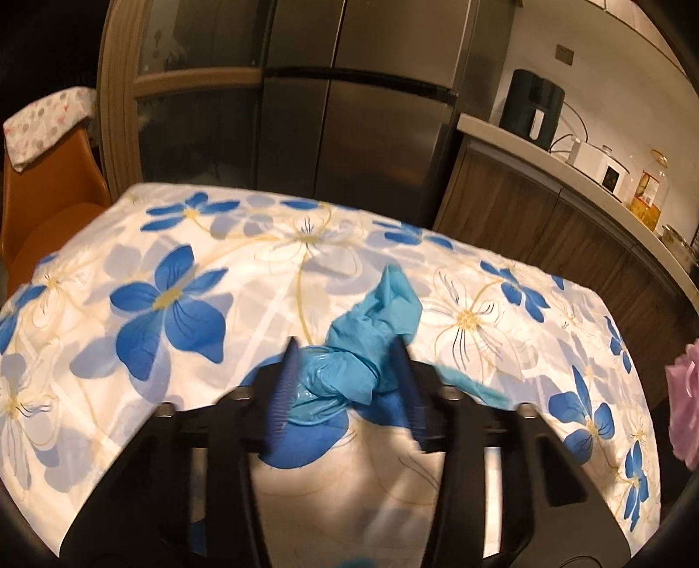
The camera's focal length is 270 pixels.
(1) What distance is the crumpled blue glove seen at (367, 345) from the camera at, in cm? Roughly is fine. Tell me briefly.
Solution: Roughly 12 centimeters from the viewpoint.
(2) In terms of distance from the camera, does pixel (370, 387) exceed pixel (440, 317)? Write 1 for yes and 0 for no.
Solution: 0
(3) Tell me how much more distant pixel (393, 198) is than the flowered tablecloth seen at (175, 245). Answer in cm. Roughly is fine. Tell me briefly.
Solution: By about 52 centimeters.
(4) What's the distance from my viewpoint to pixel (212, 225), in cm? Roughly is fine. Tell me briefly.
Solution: About 22 centimeters.
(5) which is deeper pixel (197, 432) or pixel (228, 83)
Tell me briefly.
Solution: Looks like pixel (228, 83).
